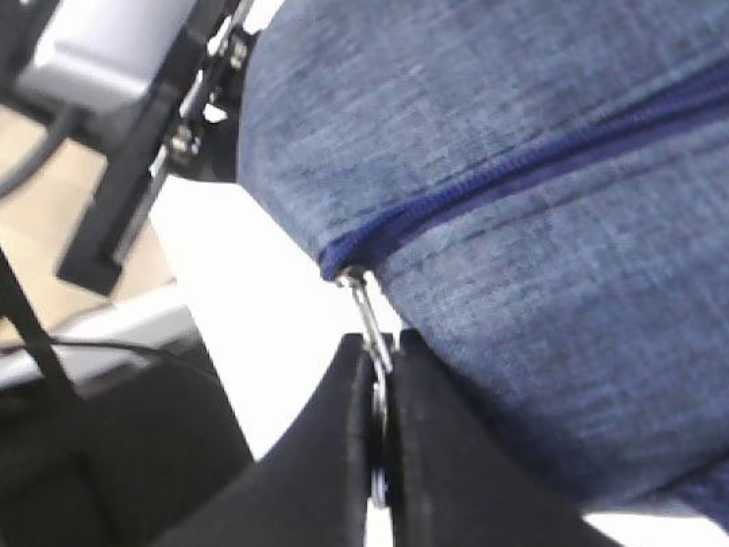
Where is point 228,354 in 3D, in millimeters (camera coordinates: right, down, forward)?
(-73, 43, 363)

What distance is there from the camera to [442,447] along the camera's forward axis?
0.266ft

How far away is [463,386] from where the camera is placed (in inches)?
4.00

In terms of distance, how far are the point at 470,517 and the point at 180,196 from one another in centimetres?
34.0

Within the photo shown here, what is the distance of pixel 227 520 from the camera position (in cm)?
6.7

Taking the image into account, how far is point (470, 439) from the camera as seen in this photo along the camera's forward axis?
83mm

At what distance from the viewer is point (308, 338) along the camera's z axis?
34.6 centimetres

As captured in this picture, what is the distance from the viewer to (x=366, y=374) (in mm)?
101

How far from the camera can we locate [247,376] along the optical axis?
14.11 inches

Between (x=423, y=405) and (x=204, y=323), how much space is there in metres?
0.295

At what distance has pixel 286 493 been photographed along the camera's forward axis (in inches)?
2.85

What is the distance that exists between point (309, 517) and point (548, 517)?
0.024 metres

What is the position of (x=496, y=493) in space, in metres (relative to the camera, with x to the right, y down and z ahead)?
(0.014, 0.023, 0.072)

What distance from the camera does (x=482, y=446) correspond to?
81 millimetres

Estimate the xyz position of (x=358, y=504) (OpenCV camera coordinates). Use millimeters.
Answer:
(-1, 24, 70)
